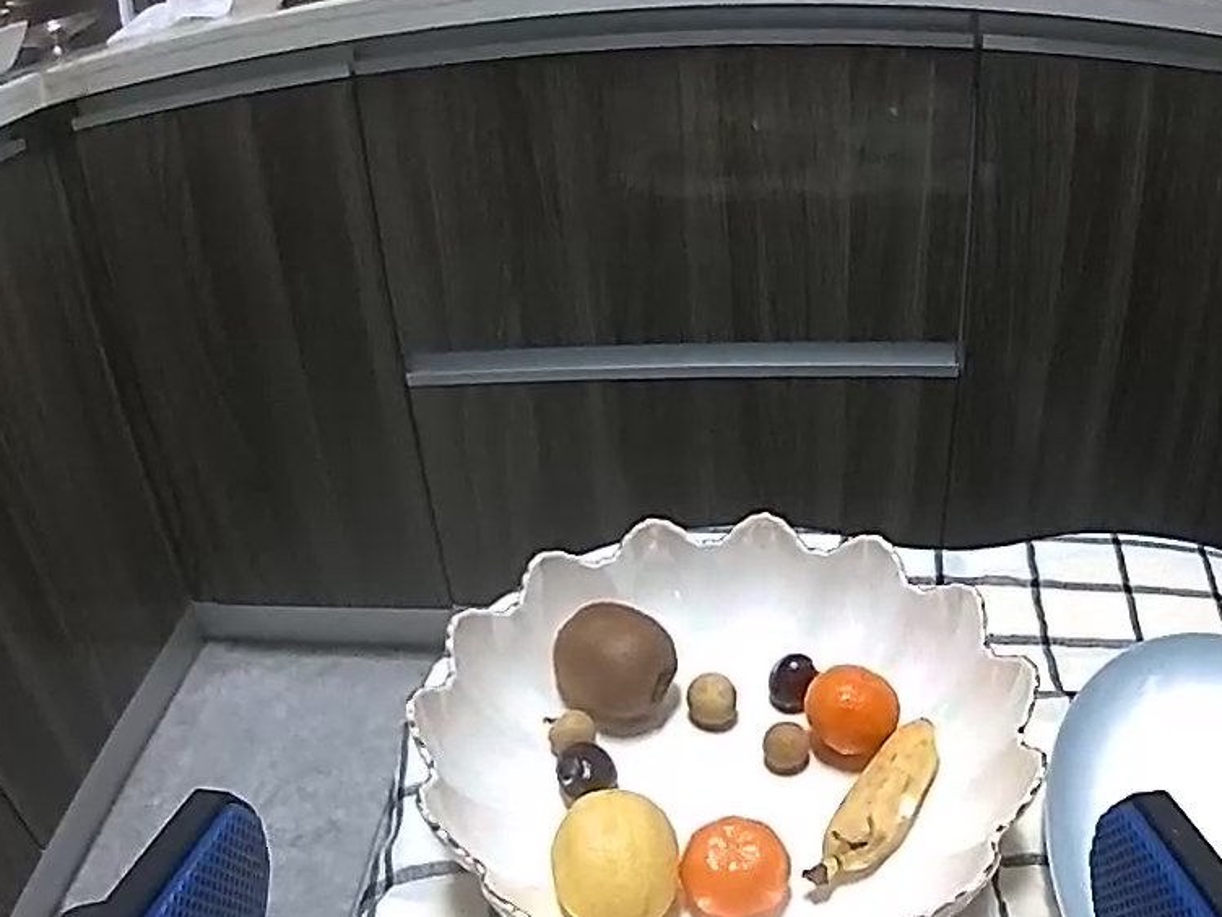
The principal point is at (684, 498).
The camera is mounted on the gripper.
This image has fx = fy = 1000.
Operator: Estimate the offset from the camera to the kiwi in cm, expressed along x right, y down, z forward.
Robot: (-3.3, 7.0, 49.3)
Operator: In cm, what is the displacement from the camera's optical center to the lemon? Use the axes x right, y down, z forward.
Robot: (-2.7, 13.2, 38.6)
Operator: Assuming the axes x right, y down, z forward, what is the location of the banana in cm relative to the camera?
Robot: (8.8, 13.5, 42.8)
